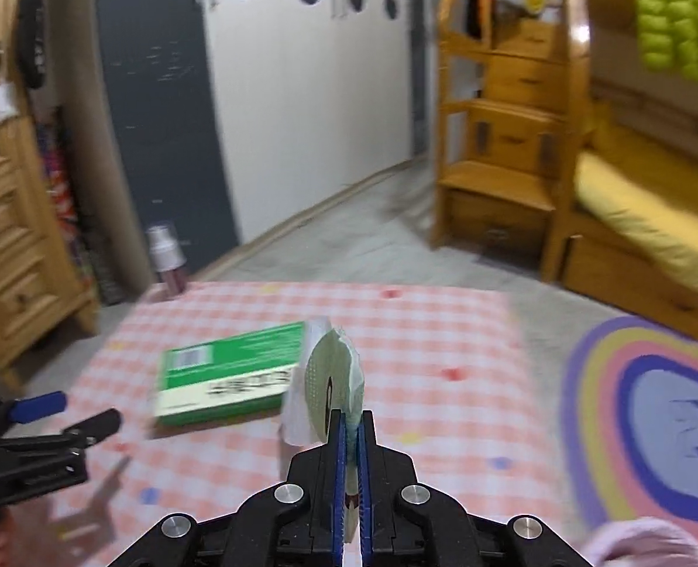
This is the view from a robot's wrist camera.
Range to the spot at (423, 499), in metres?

Looks like 0.068 m.

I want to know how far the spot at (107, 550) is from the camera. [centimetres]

Approximately 15.5 cm.

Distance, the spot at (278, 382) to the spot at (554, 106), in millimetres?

About 1810 mm, straight-line.

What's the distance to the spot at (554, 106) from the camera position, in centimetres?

139.1 cm.

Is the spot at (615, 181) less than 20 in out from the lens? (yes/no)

No

